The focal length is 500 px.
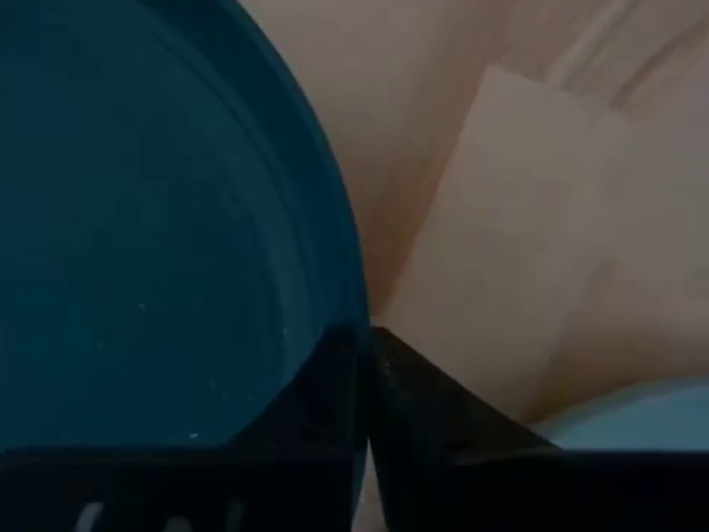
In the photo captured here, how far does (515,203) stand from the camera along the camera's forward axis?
5.09 inches

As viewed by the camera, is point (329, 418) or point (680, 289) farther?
point (680, 289)

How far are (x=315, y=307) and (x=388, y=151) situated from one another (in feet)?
0.138

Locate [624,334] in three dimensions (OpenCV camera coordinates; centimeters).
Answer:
(7.2, 1.8, 13.9)

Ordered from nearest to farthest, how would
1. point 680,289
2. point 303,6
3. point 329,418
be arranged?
point 329,418 → point 303,6 → point 680,289

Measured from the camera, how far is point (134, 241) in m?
0.122

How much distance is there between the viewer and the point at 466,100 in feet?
0.404

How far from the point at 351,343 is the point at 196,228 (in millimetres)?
53

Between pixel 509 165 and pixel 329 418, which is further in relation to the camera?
pixel 509 165

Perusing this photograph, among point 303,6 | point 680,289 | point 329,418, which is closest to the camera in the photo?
point 329,418

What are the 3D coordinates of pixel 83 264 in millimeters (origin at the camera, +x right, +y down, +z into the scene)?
(-69, 0, 122)

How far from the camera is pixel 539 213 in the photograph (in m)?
0.130

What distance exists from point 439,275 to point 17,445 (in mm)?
122

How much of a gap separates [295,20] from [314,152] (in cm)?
3.1

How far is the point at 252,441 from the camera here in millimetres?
59

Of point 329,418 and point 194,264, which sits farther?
point 194,264

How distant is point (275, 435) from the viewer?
6.1cm

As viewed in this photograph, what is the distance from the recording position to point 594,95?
127mm

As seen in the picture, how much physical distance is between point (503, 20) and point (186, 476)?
0.123m

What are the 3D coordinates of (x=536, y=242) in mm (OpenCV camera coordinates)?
(46, -6, 132)

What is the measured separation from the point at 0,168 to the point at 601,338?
0.161 meters

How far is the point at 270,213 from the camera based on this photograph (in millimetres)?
121

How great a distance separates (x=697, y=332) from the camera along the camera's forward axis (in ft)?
0.465
